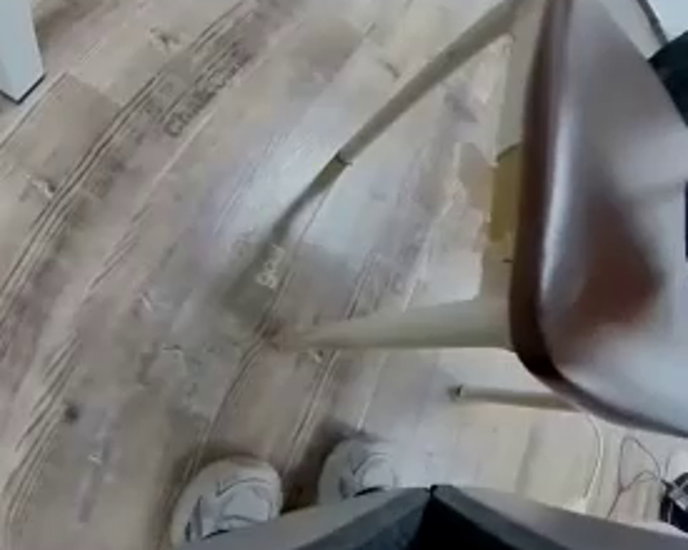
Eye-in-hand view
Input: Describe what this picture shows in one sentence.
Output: A chair with a shiny brown seat and pale legs stands on a wood-look floor with printed lettering, with a pair of light-coloured shoes at the bottom of the view.
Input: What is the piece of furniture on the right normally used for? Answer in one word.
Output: Sitting
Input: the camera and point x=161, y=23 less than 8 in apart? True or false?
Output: false
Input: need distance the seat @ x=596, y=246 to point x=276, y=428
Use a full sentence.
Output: The seat @ x=596, y=246 and point x=276, y=428 sit about 17.4 in from each other.
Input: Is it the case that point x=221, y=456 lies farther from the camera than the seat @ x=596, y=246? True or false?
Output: true
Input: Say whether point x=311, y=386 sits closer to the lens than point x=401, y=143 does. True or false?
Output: true
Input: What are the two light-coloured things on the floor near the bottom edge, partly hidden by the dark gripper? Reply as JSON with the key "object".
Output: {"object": "shoes"}
